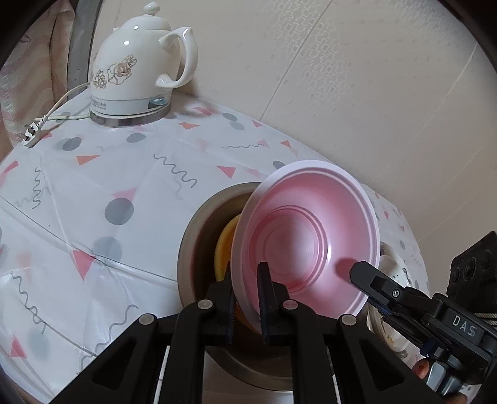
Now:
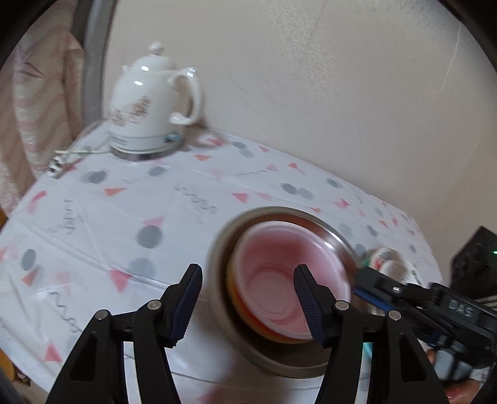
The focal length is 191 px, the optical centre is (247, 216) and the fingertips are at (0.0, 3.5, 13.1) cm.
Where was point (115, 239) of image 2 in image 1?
[81, 214]
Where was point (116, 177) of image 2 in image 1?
[91, 144]
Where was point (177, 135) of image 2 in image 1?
[162, 99]
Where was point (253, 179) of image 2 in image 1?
[242, 153]
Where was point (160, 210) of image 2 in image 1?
[134, 181]
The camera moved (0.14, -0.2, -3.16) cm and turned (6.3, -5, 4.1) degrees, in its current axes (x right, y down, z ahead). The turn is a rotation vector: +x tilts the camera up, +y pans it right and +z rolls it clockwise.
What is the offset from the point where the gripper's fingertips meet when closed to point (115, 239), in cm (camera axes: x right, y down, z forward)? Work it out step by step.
Match in image 1: (81, 214)
Lens distortion: too large to triangulate
Depth by eye ≈ 17.4 cm
Right of the camera ≈ -14.6 cm
Down from the camera ≈ 2.5 cm
From the fingertips = (right, down, depth) − fingertips = (-14.6, 2.5, 17.4) − (0.0, 3.5, 13.1) = (-14.6, -1.0, 4.3) cm
Between the fingers? no
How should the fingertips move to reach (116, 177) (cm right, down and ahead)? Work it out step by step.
Match in image 1: (91, 144)
Lens distortion: too large to triangulate
Depth by eye ≈ 23.1 cm
Right of the camera ≈ -19.5 cm
Down from the camera ≈ -5.8 cm
From the fingertips = (right, down, depth) − fingertips = (-19.5, -5.8, 23.1) − (0.0, 3.5, 13.1) = (-19.5, -9.3, 10.0) cm
Between the fingers? no
